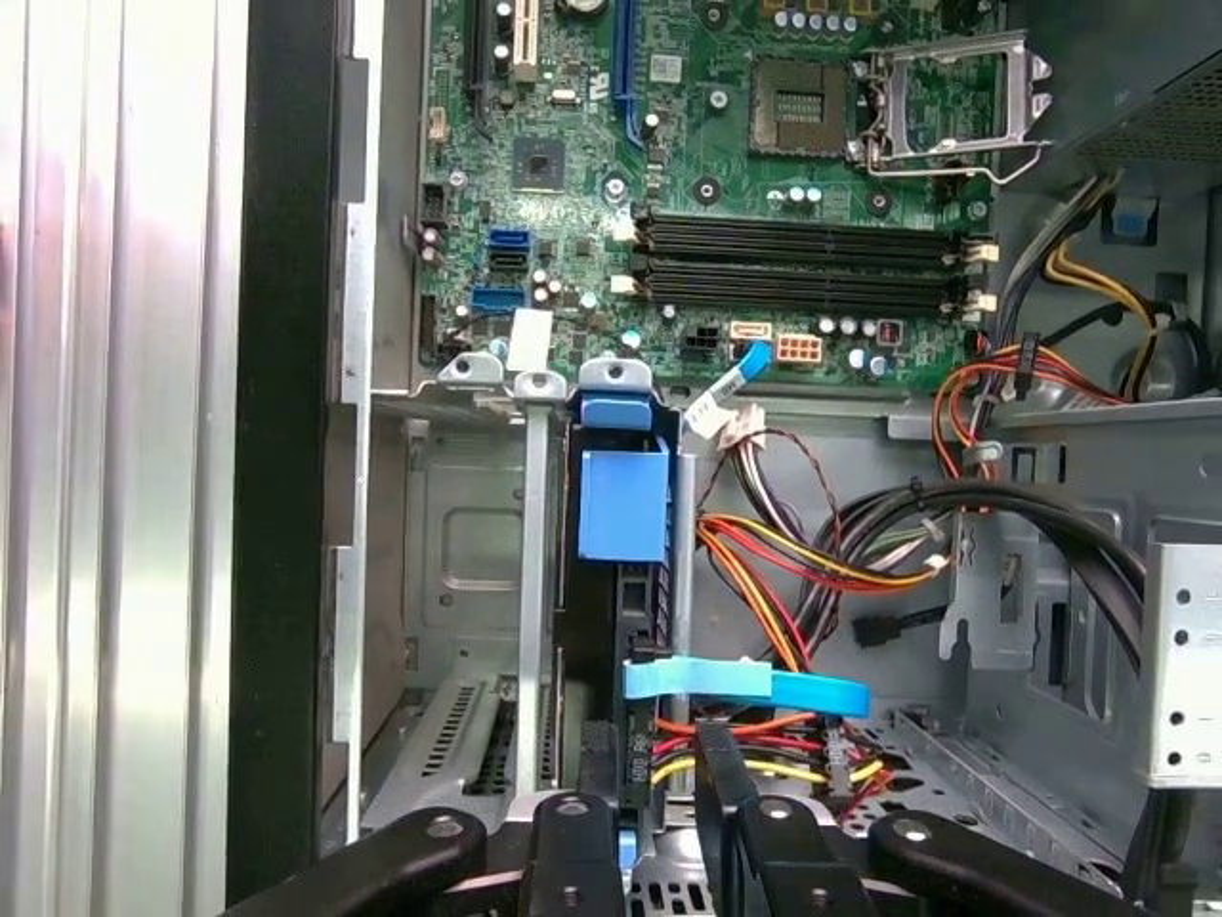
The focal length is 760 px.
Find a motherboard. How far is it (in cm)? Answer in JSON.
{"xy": [646, 176], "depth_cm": 31.7}
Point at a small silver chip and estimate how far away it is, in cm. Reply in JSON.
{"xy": [663, 65], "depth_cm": 31.7}
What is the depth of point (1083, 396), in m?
0.287
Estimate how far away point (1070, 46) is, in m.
0.286
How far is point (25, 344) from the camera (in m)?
0.324
